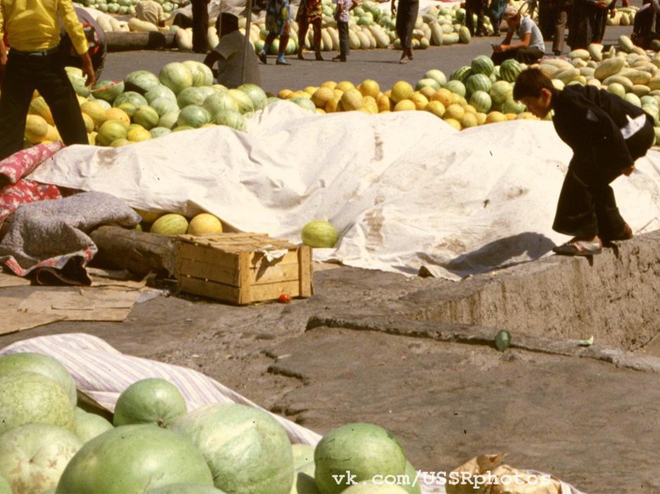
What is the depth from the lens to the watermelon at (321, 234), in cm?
730.5
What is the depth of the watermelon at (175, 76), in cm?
958.6
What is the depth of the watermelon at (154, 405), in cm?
316.2
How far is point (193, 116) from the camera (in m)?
8.844
